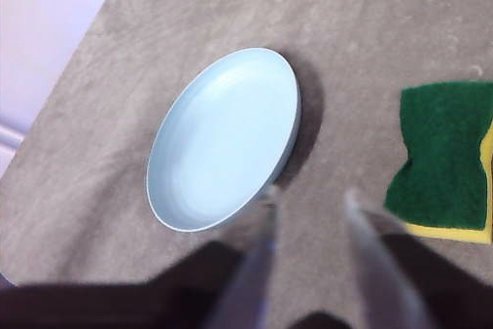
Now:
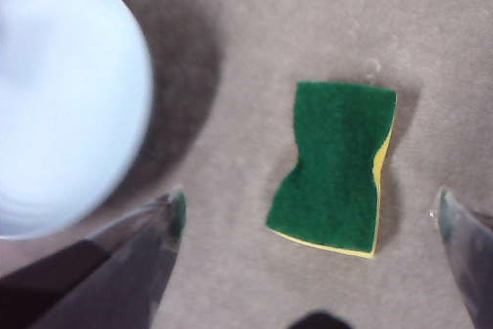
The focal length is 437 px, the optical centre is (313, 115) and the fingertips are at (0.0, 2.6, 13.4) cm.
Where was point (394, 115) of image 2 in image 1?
out of view
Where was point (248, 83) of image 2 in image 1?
[361, 105]
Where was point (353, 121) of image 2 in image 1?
[455, 113]
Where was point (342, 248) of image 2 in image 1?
[455, 228]
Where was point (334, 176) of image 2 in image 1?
[441, 164]
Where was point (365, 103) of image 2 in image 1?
[465, 96]
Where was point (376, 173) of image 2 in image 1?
[485, 161]
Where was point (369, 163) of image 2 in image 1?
[475, 150]
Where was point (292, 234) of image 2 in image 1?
[404, 218]
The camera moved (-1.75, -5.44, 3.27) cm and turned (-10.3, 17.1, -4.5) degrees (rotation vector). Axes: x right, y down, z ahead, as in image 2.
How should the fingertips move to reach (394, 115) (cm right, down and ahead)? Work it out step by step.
Same point in image 1: out of view, so can't triangulate
Depth ≈ 27.1 cm
Right of the camera = (x - centre x) · depth / focal length = (394 - 313) · 27.1 / 437 = 5.0 cm
Down from the camera = (y - centre y) · depth / focal length = (115 - 115) · 27.1 / 437 = 0.0 cm
From the fingertips = (right, down, depth) - fingertips = (5.0, 0.0, 27.1) - (0.0, 2.6, 13.4) = (5.0, -2.6, 13.7) cm
If I closed now, would that point be between the fingertips? no
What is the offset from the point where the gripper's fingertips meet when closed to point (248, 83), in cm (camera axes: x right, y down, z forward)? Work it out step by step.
Same point in image 1: (361, 105)
Lens distortion: small
Corrected for the turn = (361, 105) rotated by (10.3, -17.1, 4.5) degrees = (233, 23)
Disparity in y = 23 - 83 = -60 px
Pixels from centre = 23 - 115 = -92 px
Depth = (focal length · move down - pixels from centre · move ahead) / disparity = (437 · (-5.44) - (-92) · 3.27) / (-60) = (-2377.28 - (-300.84)) / (-60) = -2076.44 / (-60) = 34.6 cm
Right of the camera = (x - centre x) · depth / focal length = (248 - 313) · 34.6 / 437 = -5.1 cm
Down from the camera = (y - centre y) · depth / focal length = (83 - 115) · 34.6 / 437 = -2.5 cm
From the fingertips = (right, down, depth) - fingertips = (-5.1, -2.5, 34.6) - (0.0, 2.6, 13.4) = (-5.1, -5.1, 21.2) cm
If I closed now, would that point be between the fingertips? no
